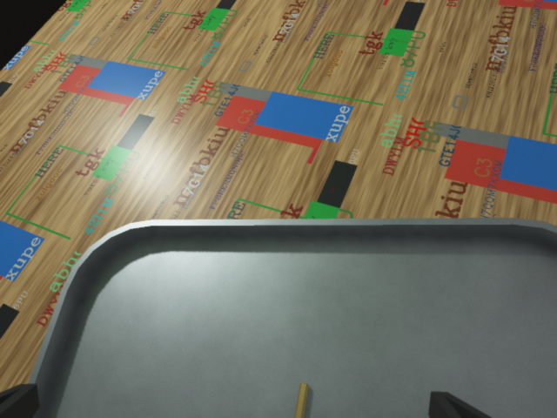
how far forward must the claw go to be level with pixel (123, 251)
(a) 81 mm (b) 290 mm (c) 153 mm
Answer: (c)
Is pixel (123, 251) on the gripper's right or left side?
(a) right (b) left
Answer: (b)
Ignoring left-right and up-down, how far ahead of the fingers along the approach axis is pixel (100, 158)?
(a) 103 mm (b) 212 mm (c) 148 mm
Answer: (b)
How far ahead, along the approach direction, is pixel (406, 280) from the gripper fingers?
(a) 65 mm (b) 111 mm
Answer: (b)
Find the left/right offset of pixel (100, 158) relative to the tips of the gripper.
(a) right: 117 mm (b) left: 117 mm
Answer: (b)
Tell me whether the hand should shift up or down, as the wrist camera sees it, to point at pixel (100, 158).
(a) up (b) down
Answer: (a)
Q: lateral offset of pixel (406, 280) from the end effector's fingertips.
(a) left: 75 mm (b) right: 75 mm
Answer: (b)
